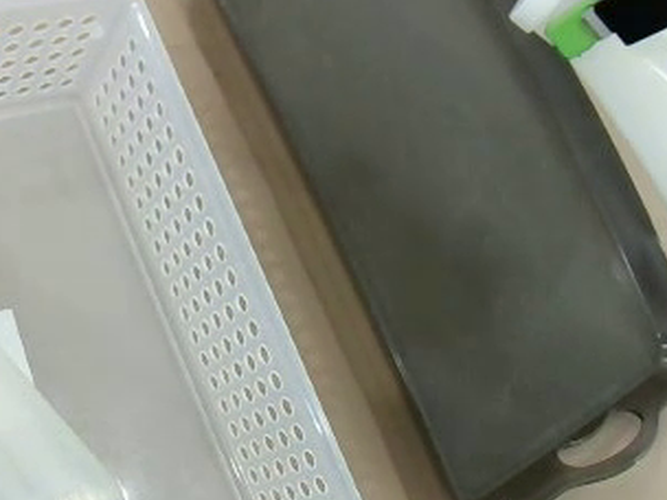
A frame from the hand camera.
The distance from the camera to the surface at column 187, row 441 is 35.9 centimetres.
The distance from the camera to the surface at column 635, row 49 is 41.6 centimetres.
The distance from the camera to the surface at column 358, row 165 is 47.5 centimetres.
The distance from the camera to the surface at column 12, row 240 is 35.0 centimetres.
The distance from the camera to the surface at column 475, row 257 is 49.7 centimetres.
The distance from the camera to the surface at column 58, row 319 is 34.8 centimetres.
